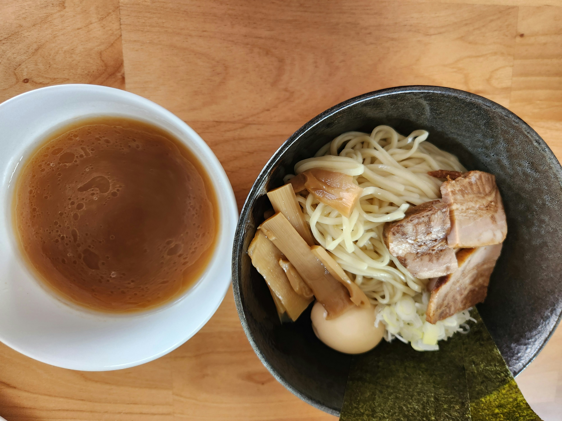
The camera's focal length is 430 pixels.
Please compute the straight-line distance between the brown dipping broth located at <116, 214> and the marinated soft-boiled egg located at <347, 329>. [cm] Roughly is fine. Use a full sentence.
The marinated soft-boiled egg located at <347, 329> lies at a distance from the brown dipping broth located at <116, 214> of about 16 cm.
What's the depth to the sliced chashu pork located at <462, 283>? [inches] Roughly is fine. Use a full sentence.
The range from the camera to the sliced chashu pork located at <462, 283> is 10 in.
